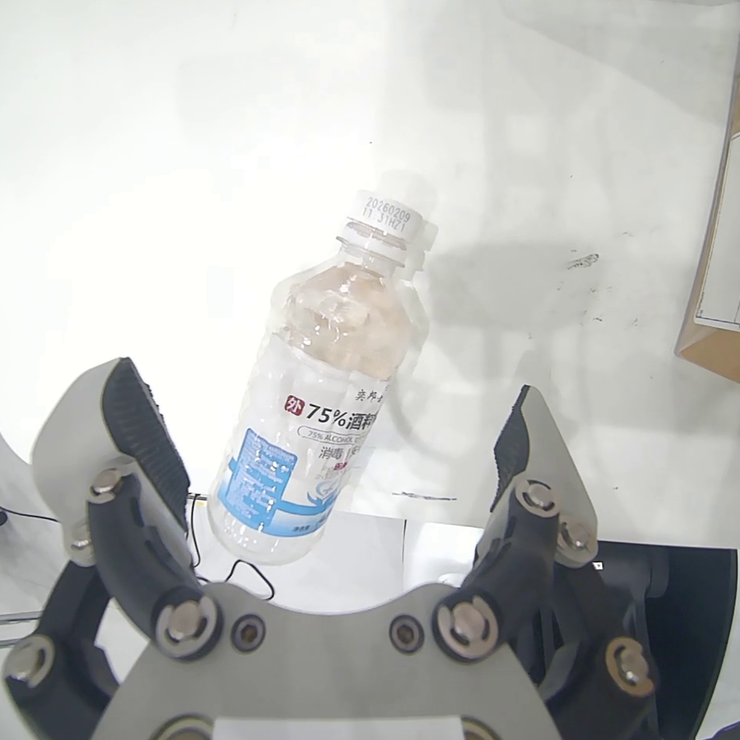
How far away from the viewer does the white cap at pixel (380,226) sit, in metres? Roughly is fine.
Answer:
0.14 m
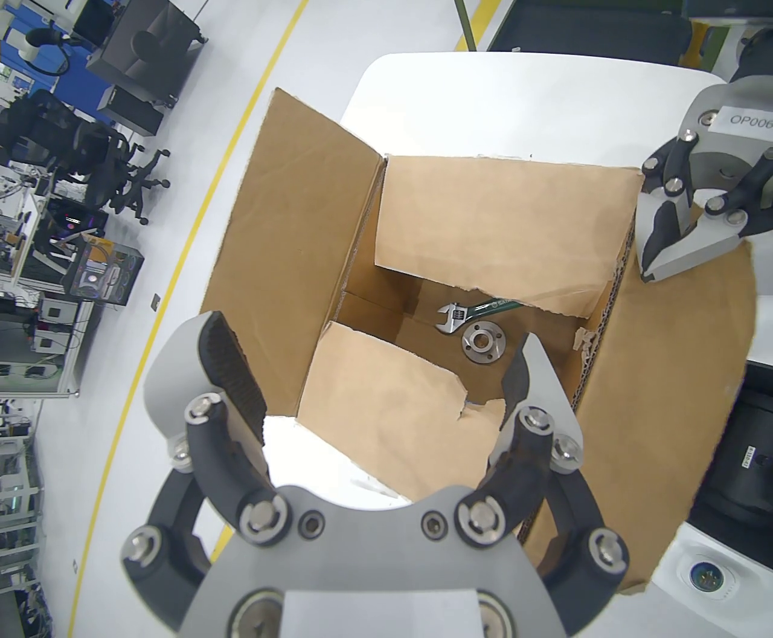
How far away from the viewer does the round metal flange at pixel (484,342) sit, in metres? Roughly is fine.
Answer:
0.38 m
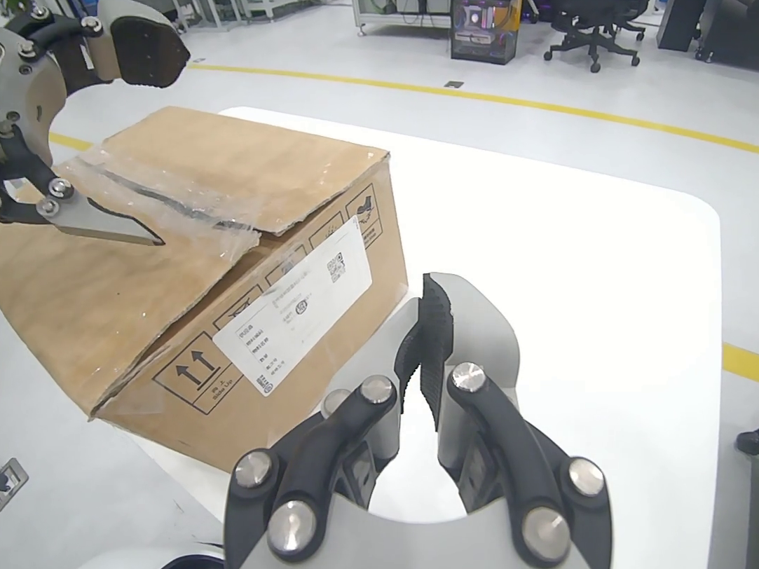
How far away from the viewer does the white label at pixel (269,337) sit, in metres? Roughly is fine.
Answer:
0.22 m
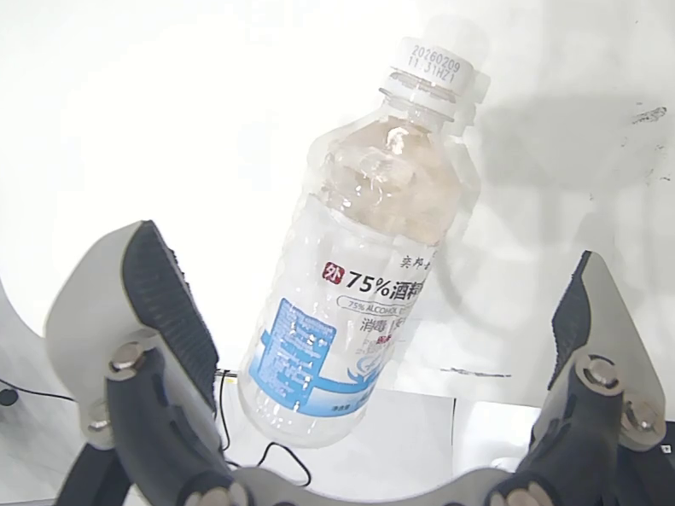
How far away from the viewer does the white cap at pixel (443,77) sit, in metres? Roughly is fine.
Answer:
0.14 m
